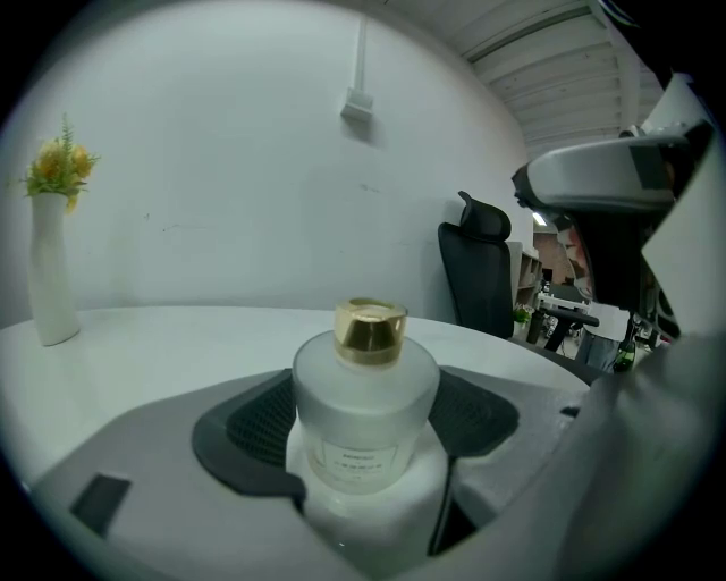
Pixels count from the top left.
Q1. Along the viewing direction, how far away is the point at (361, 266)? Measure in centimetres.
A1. I'd say 47.9 cm.

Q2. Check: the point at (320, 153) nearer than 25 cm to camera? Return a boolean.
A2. False

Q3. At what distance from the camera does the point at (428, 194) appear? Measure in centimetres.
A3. Around 54.5 cm.

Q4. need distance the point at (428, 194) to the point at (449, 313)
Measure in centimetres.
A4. About 50.1 cm.

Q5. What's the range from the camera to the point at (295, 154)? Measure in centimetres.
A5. Its depth is about 34.5 cm.

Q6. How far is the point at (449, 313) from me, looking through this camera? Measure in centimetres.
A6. Looks like 70.4 cm.

